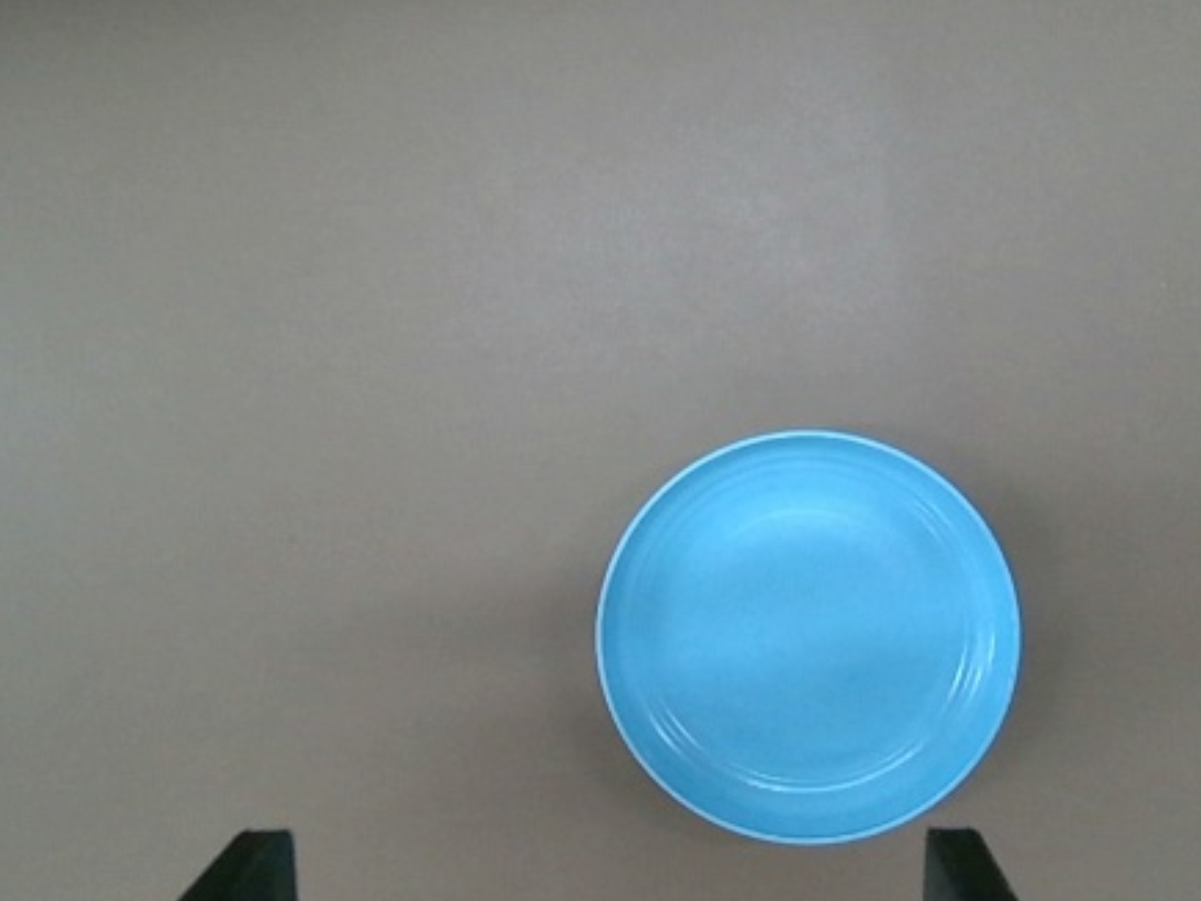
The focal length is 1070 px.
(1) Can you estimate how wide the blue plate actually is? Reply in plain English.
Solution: The blue plate is approximately 19.6 cm in width.
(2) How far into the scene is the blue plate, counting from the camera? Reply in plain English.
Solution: The blue plate is at a depth of 51.7 cm.
